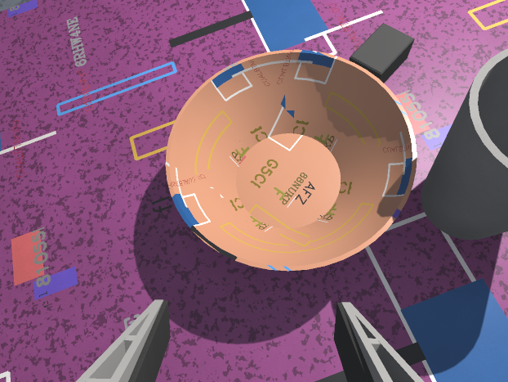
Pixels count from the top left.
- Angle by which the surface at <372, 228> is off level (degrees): 60 deg
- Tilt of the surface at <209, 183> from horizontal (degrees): 52 deg
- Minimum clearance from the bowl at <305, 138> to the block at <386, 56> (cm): 3.8 cm
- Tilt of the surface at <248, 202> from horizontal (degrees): 0 deg
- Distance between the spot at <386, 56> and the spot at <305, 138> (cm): 7.6 cm
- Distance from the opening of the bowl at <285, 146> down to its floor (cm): 4.0 cm
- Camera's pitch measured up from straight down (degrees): 24 deg
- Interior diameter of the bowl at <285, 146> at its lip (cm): 12.3 cm
